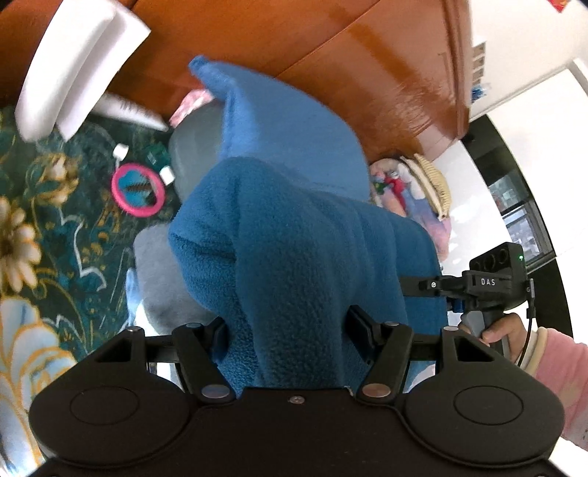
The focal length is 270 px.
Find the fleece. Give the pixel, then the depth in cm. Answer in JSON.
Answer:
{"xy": [294, 256], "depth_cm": 10.0}

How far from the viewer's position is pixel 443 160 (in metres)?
1.587

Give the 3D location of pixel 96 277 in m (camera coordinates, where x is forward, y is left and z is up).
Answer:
(0.199, 0.184, -0.030)

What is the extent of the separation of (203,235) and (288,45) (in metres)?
0.352

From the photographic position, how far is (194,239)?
0.394 ft

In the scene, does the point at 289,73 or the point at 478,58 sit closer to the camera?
the point at 289,73

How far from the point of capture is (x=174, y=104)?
34.5 cm

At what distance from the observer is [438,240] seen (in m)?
0.913

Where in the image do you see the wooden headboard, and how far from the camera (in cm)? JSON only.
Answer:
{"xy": [368, 65], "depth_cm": 43.0}

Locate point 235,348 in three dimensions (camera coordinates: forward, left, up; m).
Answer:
(0.110, 0.027, -0.044)

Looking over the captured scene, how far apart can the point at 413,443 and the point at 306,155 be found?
353 mm

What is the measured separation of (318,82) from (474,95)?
3.933 ft

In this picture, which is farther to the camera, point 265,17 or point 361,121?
point 361,121

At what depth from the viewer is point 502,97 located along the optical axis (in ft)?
4.093

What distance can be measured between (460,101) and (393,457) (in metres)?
1.163

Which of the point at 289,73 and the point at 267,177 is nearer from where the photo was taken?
the point at 267,177

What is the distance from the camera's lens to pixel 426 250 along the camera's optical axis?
255 mm

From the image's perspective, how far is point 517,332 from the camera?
0.245 metres

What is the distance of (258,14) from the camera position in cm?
24.9
